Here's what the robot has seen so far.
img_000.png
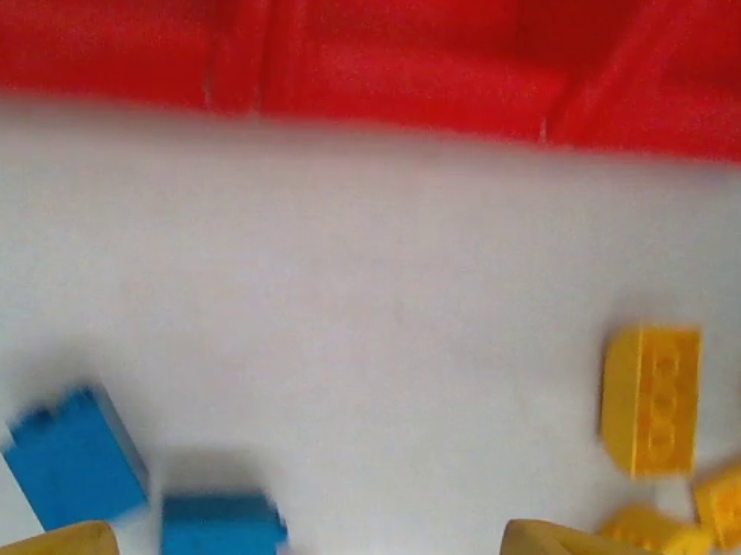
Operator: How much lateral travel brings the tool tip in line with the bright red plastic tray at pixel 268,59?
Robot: Left 0.012 m.
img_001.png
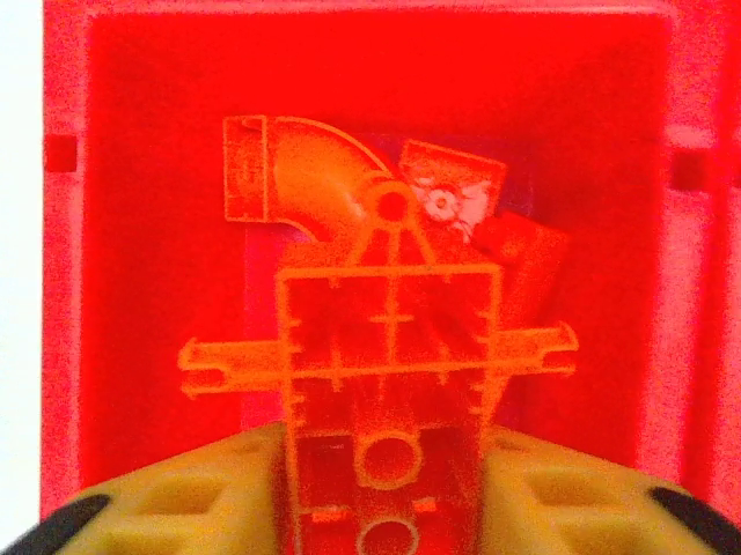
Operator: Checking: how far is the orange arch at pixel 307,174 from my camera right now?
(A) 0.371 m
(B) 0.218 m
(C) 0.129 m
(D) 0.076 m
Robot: (C)
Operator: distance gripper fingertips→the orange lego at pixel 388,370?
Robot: 0.030 m.
